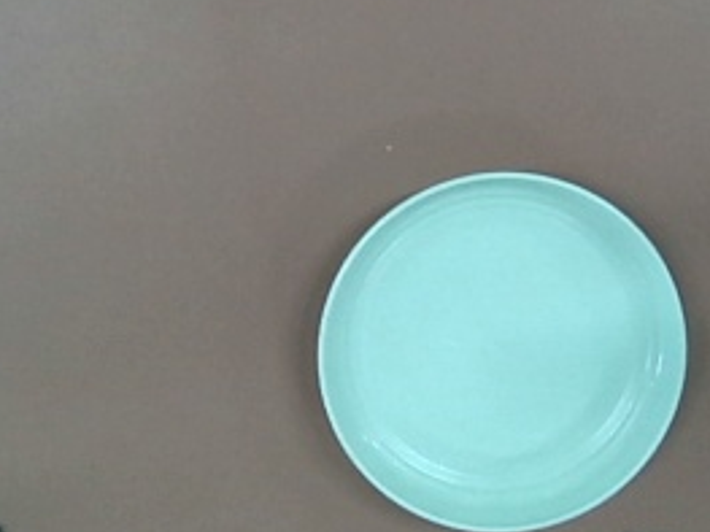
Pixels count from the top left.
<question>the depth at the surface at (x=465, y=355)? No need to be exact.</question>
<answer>The camera sees the surface at (x=465, y=355) at a depth of 581mm.</answer>
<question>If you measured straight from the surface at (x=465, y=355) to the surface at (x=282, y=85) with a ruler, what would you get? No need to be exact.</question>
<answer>Going straight from the surface at (x=465, y=355) to the surface at (x=282, y=85) covers 179mm.</answer>
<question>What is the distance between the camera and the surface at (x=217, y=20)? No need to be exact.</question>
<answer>In camera coordinates, the surface at (x=217, y=20) has a depth of 551mm.</answer>
